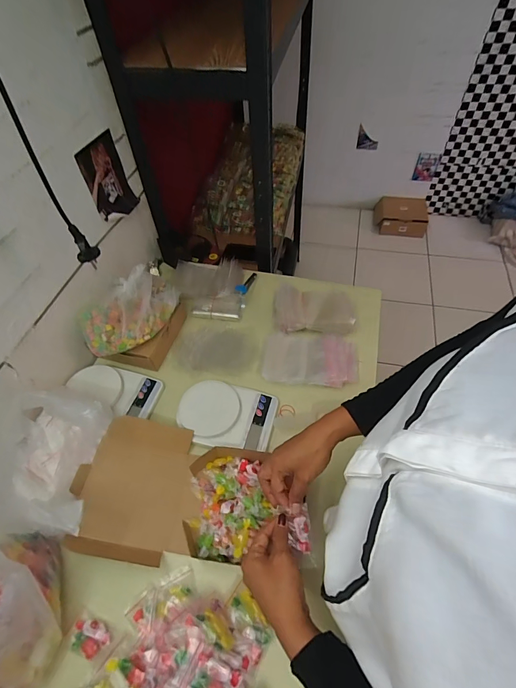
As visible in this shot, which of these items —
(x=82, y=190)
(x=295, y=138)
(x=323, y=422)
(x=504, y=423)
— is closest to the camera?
(x=504, y=423)

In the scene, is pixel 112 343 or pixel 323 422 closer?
pixel 323 422

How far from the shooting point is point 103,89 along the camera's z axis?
651 mm

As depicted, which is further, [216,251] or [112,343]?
[216,251]

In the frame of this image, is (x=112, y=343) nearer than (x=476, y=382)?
No

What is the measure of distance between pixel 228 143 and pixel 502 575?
144.1cm

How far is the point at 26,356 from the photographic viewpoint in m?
0.605

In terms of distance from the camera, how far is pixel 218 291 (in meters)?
0.836

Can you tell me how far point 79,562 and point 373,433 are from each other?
50.5 cm

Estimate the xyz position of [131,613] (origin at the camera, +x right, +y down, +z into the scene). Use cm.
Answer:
(-18.5, 39.5, 51.5)

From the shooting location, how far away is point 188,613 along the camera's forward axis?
19.22 inches

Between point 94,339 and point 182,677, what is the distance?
0.540 m

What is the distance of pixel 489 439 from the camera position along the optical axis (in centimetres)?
21.9

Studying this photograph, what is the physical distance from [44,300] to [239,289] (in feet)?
1.301

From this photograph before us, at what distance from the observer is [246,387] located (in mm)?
728

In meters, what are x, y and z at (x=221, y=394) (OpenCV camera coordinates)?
(-0.072, 0.099, 0.689)

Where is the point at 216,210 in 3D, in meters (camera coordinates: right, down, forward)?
(-0.141, -0.457, 1.201)

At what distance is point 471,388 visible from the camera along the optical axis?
0.245m

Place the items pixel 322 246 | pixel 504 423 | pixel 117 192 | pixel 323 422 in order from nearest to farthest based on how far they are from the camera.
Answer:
pixel 504 423 → pixel 323 422 → pixel 117 192 → pixel 322 246

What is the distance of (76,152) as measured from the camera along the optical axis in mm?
622

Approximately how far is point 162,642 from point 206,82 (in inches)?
36.12

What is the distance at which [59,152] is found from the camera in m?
0.580

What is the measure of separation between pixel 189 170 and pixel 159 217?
17.7 cm
